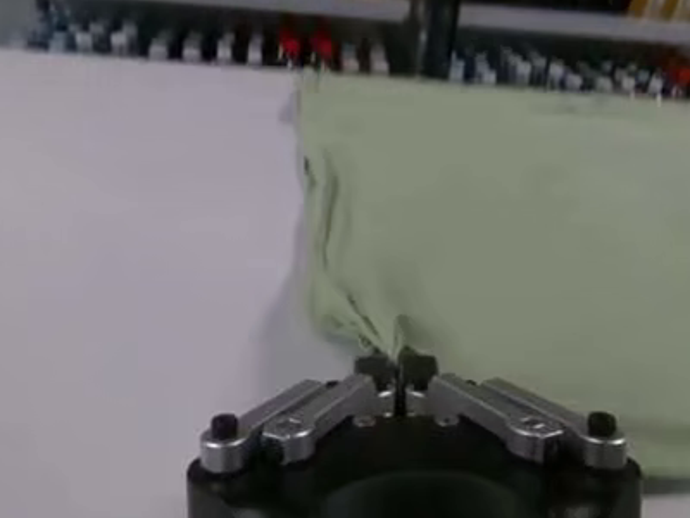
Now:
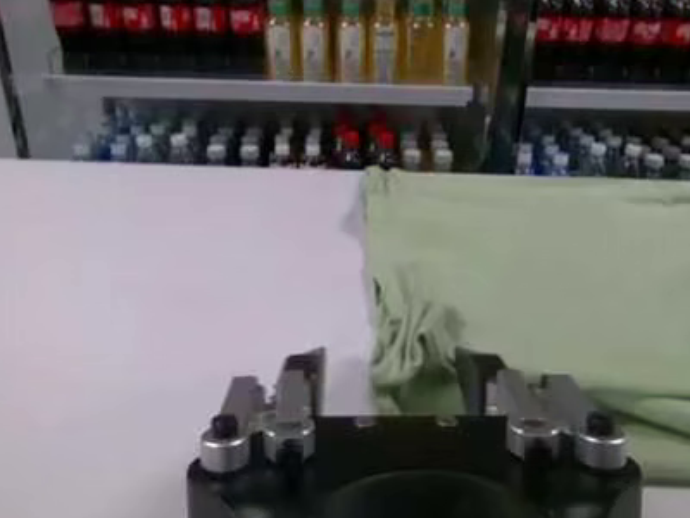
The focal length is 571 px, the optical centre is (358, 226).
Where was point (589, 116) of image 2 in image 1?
[518, 37]
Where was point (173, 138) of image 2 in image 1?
[113, 38]
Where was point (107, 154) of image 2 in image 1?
[46, 48]
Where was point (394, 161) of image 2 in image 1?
[332, 69]
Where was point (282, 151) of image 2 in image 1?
[224, 56]
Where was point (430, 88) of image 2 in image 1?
[369, 1]
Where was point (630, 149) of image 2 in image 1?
[553, 70]
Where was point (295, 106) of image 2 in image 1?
[238, 12]
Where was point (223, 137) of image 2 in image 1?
[164, 39]
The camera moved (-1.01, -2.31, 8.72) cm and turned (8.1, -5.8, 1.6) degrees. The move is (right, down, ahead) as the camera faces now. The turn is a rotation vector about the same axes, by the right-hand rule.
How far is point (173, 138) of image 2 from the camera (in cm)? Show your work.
Match in image 1: (113, 38)
Lens distortion: small
With the camera's turn undone = (113, 38) rotated by (-8.1, 5.8, -1.6) degrees = (182, 135)
Shift in x = 182 − 173 = 9 px, too small to triangulate
Depth by eye ≈ 123.1 cm
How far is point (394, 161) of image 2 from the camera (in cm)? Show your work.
Match in image 1: (332, 69)
Lens distortion: small
With the camera's turn undone = (332, 69) rotated by (-8.1, 5.8, -1.6) degrees = (387, 153)
Shift in y = 153 − 161 = -8 px, too small to triangulate
Depth by eye ≈ 125.0 cm
